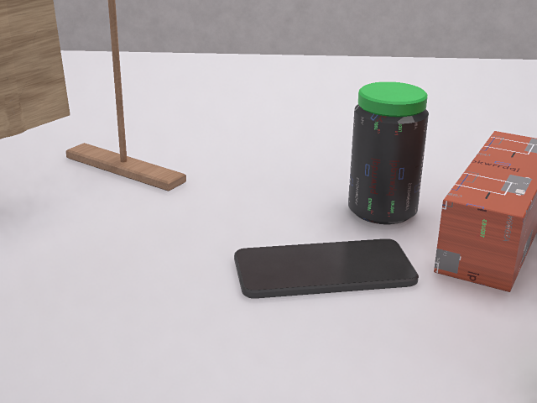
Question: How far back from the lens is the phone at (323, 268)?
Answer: about 67.5 cm

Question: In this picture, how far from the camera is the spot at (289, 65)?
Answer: about 127.6 cm

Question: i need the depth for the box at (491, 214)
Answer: about 63.8 cm

